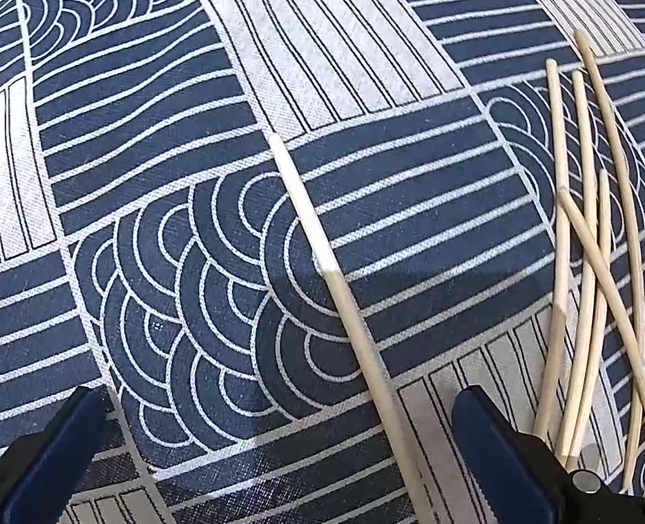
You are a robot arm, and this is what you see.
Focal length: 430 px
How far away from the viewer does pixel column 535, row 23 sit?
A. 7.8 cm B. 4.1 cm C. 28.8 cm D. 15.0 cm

D

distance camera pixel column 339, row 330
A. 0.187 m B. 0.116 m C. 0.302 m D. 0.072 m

B

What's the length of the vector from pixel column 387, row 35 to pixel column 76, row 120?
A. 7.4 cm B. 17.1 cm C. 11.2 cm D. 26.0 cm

C

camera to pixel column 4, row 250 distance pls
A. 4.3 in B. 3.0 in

A

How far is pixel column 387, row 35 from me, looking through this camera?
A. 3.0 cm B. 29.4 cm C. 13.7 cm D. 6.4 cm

C

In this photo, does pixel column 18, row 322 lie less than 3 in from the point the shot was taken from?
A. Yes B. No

B

